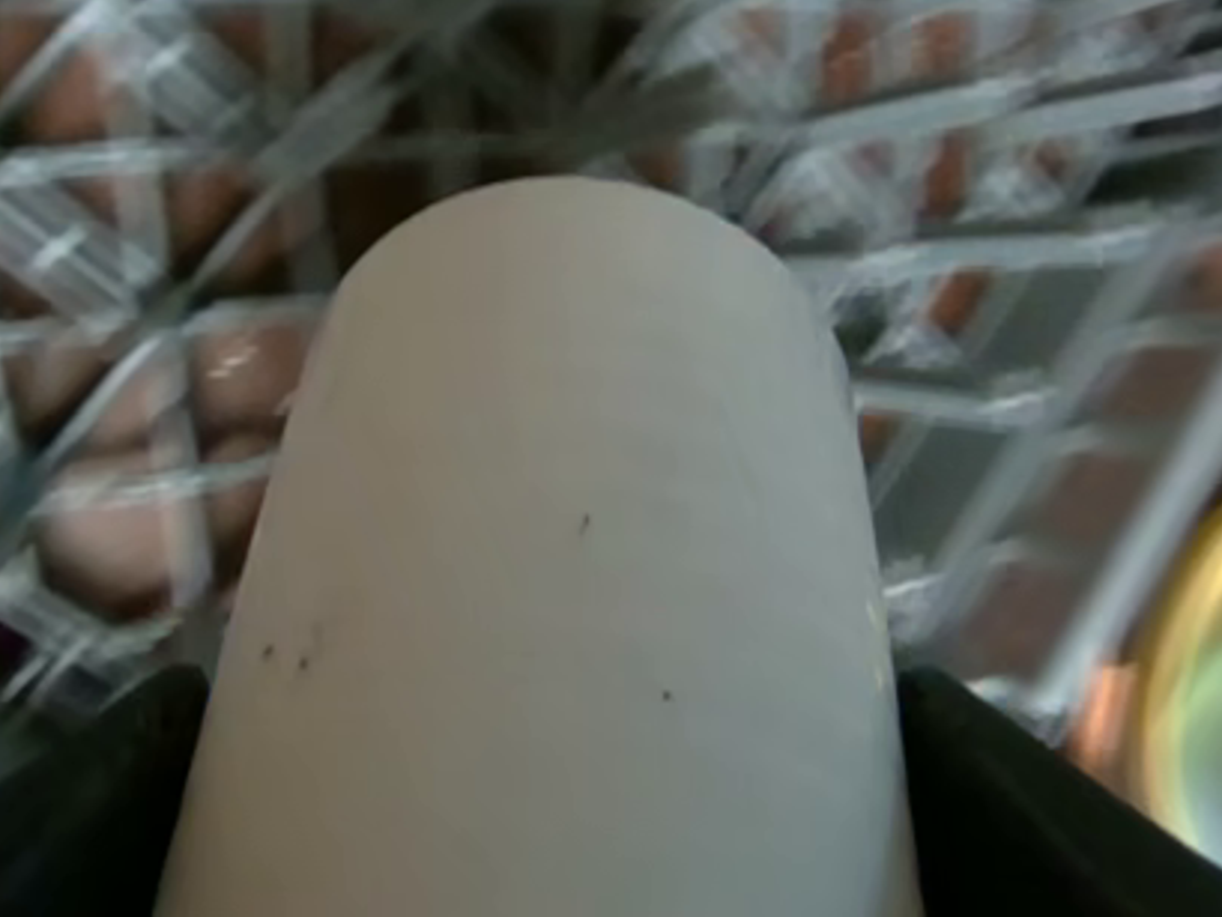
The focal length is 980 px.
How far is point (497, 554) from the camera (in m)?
0.076
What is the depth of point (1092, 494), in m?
0.262
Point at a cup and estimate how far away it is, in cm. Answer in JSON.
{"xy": [575, 560], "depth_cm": 7.6}
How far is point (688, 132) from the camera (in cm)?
28.2
